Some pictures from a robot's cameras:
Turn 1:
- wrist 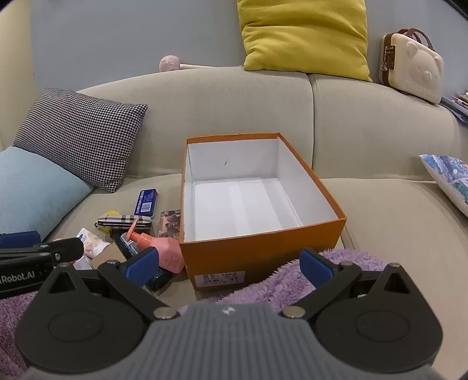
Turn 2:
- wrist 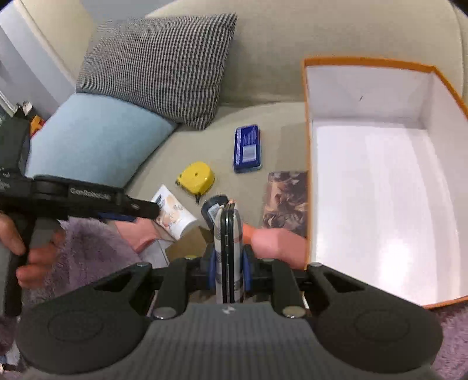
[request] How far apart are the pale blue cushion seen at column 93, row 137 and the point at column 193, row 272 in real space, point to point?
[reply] 39.6 centimetres
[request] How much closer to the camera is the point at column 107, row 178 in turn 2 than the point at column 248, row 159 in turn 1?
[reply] 13.3 centimetres
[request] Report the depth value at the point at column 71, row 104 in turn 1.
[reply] 45.3 centimetres
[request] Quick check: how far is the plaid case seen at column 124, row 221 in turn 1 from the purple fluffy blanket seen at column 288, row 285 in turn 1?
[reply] 27.8 centimetres
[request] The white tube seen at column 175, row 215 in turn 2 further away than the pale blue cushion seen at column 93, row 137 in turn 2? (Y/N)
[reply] N
